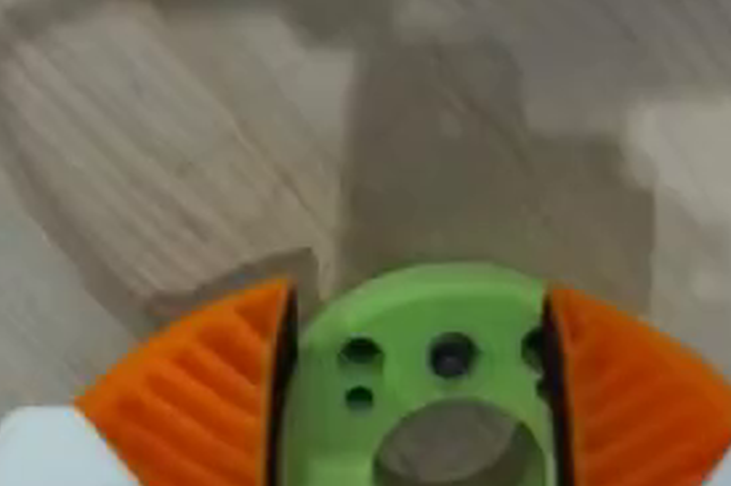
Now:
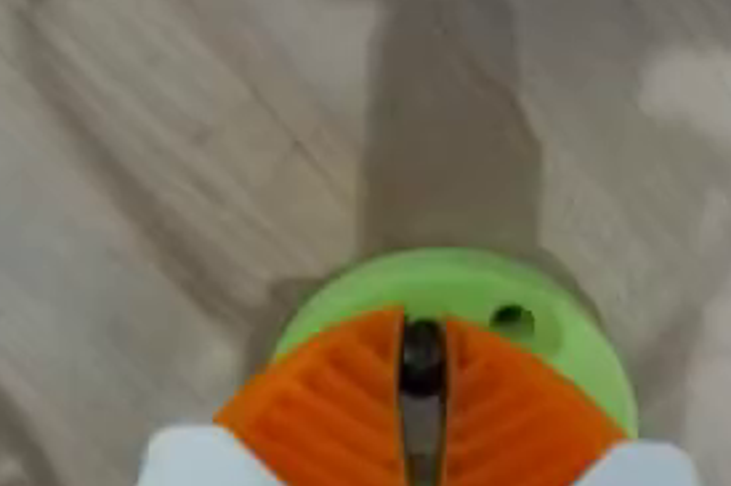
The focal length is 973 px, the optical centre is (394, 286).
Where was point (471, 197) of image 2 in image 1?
[466, 235]
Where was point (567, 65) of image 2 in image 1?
[566, 98]
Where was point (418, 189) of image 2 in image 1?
[411, 226]
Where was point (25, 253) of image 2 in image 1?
out of view
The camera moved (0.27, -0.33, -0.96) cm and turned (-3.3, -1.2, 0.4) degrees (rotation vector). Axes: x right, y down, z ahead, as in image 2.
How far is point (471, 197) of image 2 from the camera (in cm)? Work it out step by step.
In image 1: (466, 235)
Lens distortion: small
With the camera's turn undone = (466, 235) rotated by (3.3, 1.2, -0.4) degrees = (486, 178)
Shift in y = 178 - 197 = -19 px
Pixels from centre = 178 - 286 = -108 px
Depth = (focal length × move down - pixels from centre × move ahead) / shift = (973 × (-0.33) - (-108) × (-0.96)) / (-19) = (-321.09 - 103.68) / (-19) = -424.77 / (-19) = 22.4 cm
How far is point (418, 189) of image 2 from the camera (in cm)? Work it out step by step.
In image 1: (411, 226)
Lens distortion: small
With the camera's turn undone = (411, 226) rotated by (3.3, 1.2, -0.4) degrees = (431, 169)
Shift in y = 169 - 189 = -20 px
Pixels from centre = 169 - 286 = -117 px
Depth = (focal length × move down - pixels from centre × move ahead) / shift = (973 × (-0.33) - (-117) × (-0.96)) / (-20) = (-321.09 - 112.32) / (-20) = -433.41 / (-20) = 21.7 cm
